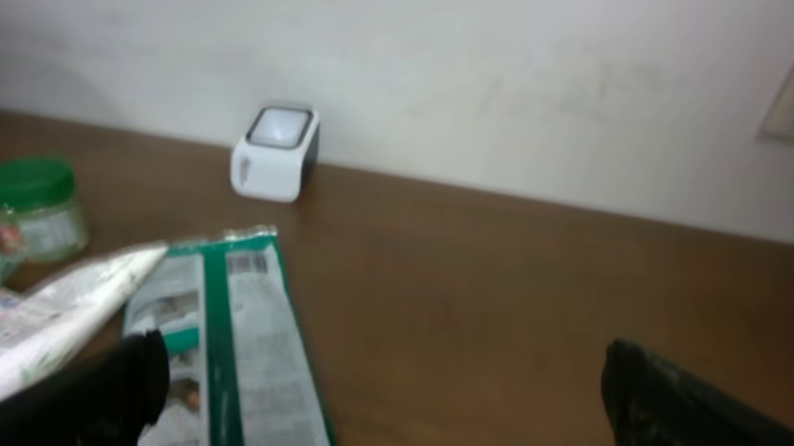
Question: Which side of the green-lidded jar, left or right, should a spoon go if it must sit between the green-lidded jar and the barcode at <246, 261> in the picture?
Answer: right

Question: Suppose another picture is butted against this photo's right edge. Is the green-lidded jar nearer that shared border than the opposite edge?
Answer: no

Question: When adding a border on one side to centre the barcode, which side is left without a border, left or right?
Answer: right

Question: Which of the teal packet at <212, 297> or the green-lidded jar sits with a smaller gap to the image's lower border?
Answer: the teal packet

Question: Reading the camera's view from left to right, is the gripper reached before the teal packet at <212, 297>?
Answer: no

